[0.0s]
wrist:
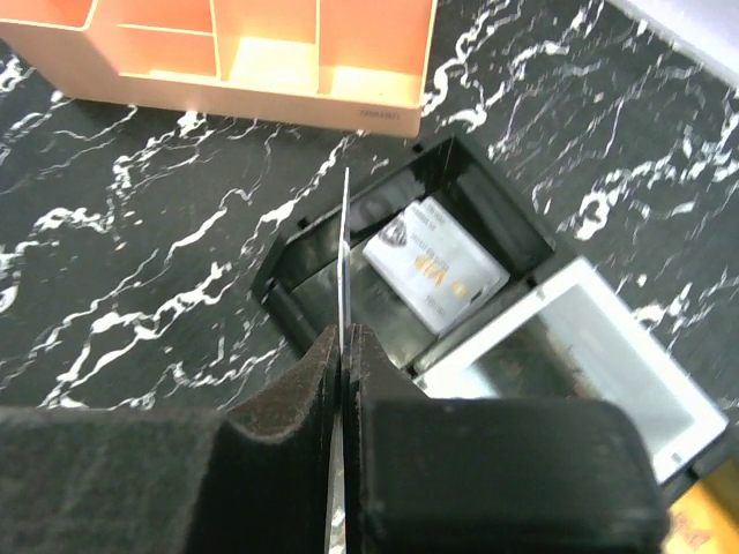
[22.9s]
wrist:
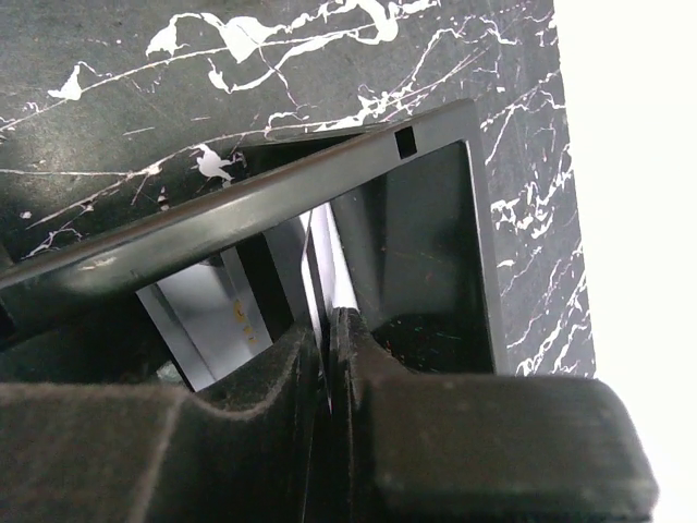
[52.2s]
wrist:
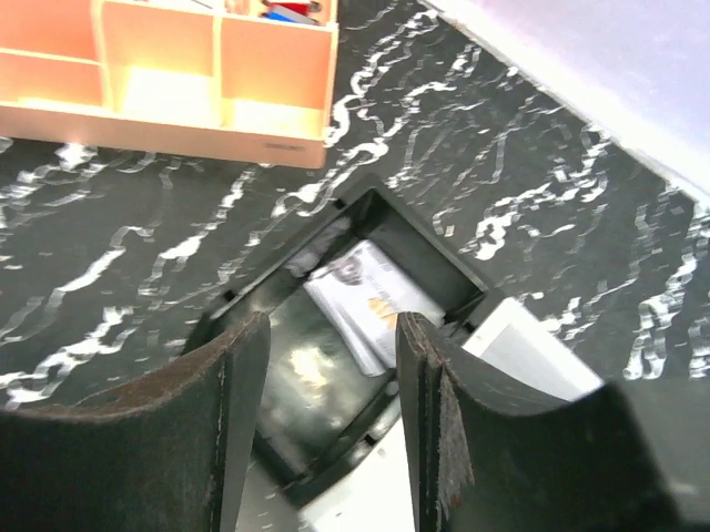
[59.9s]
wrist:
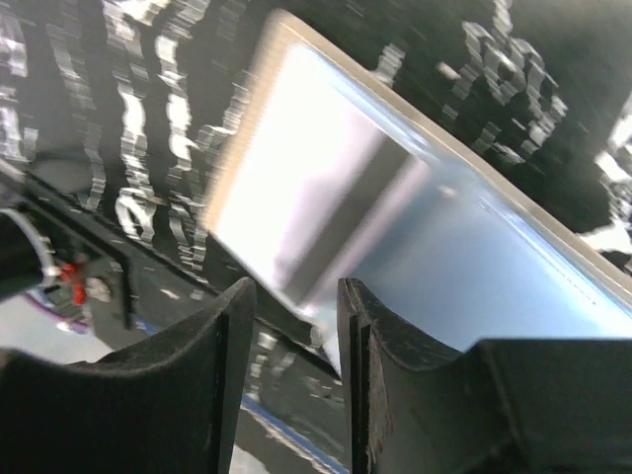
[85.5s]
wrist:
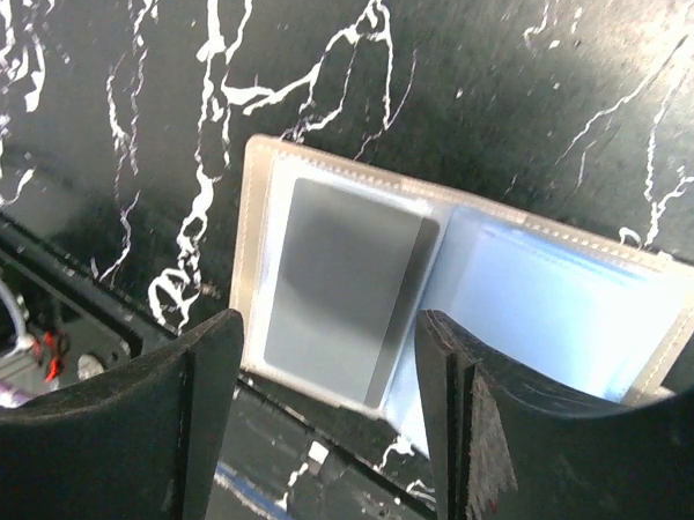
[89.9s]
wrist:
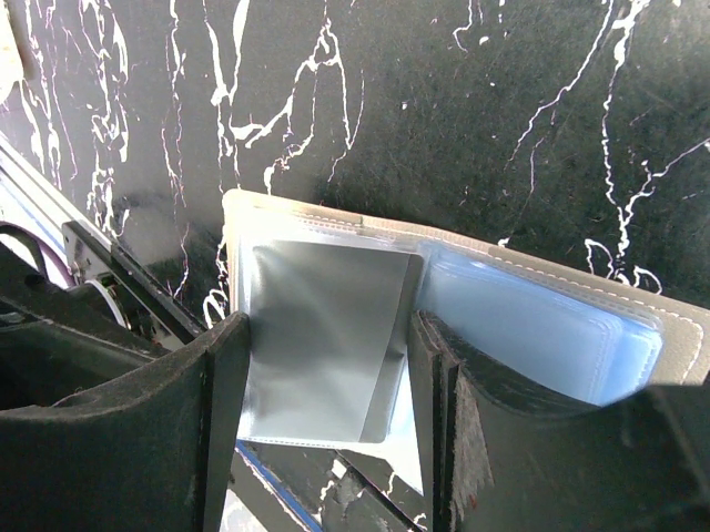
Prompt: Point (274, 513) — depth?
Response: Somewhere near 11.0 inches.

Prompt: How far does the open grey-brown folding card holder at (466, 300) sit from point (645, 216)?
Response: Around 2.0 inches.

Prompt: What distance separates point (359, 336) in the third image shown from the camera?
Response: It's 12.6 inches away.

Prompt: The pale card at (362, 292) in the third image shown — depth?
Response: The camera is 13.1 inches from the pale card at (362, 292) in the third image shown.

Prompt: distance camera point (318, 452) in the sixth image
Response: Around 9.1 inches.

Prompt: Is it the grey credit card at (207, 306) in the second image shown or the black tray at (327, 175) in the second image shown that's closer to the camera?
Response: Going with the black tray.

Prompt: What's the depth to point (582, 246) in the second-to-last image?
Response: The camera is 5.5 inches from point (582, 246) in the second-to-last image.

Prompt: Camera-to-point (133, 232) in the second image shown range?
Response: Approximately 2.8 inches.

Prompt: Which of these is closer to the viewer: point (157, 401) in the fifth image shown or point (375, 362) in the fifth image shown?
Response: Point (157, 401) in the fifth image shown is in front.

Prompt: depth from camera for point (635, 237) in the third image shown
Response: That's 15.6 inches.

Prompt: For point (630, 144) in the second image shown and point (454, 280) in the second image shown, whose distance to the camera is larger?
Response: That would be point (630, 144) in the second image shown.

